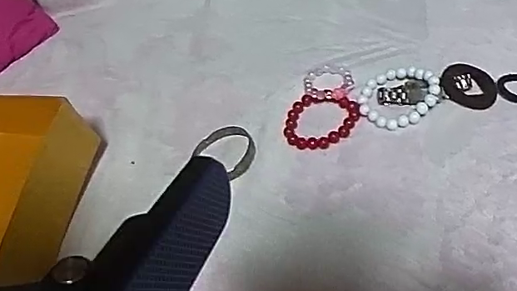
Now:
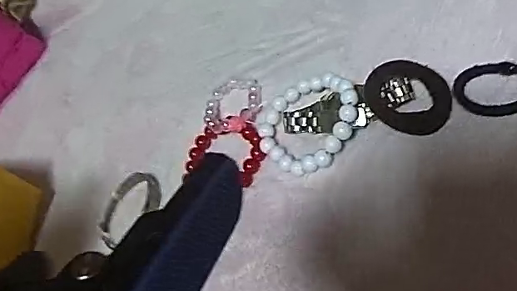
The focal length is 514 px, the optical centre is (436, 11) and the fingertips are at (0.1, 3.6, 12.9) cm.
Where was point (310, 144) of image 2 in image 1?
[401, 110]
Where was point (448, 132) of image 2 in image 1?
[495, 109]
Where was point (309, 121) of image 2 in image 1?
[398, 95]
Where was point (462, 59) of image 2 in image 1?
[500, 69]
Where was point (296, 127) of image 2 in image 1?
[388, 98]
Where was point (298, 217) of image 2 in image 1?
[394, 154]
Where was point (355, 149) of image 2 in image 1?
[433, 115]
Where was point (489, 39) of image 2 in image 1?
[516, 59]
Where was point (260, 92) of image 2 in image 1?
[352, 76]
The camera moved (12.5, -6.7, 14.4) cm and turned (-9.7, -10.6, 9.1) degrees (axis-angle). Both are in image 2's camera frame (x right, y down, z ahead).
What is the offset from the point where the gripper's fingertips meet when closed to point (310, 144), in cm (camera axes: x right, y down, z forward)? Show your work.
In image 1: (401, 110)
Lens distortion: small
Corrected for the turn = (401, 110) rotated by (9.7, 10.6, -9.1) degrees = (505, 19)
Disparity in x = 505 - 310 = 195 px
Pixels from centre = 505 - 436 = 69 px
Depth = (focal length × move right - pixels from centre × move ahead) / disparity = (514 × 12.5 - 69 × 14.4) / 195 = (6425 - 993.6) / 195 = 5431.4 / 195 = 27.9 cm
Right of the camera ≈ -7.1 cm
Down from the camera ≈ 7.5 cm
From the fingertips = (right, down, depth) - fingertips = (-7.1, 7.5, 27.9) - (0.1, 3.6, 12.9) = (-7.2, 3.9, 15.0) cm
If I closed now, would that point be between the fingertips? no
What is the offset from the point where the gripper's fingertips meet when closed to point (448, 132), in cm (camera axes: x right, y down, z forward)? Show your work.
In image 1: (495, 109)
Lens distortion: small
Corrected for the turn = (495, 109) rotated by (9.7, 10.6, -9.1) degrees = (601, 5)
Disparity in x = 601 - 448 = 153 px
Pixels from centre = 601 - 436 = 165 px
Depth = (focal length × move right - pixels from centre × move ahead) / disparity = (514 × 12.5 - 165 × 14.4) / 153 = (6425 - 2376) / 153 = 4049 / 153 = 26.5 cm
Right of the camera ≈ 0.6 cm
Down from the camera ≈ 6.4 cm
From the fingertips = (right, down, depth) - fingertips = (0.6, 6.4, 26.5) - (0.1, 3.6, 12.9) = (0.5, 2.8, 13.6) cm
If I closed now, would that point be between the fingertips? no
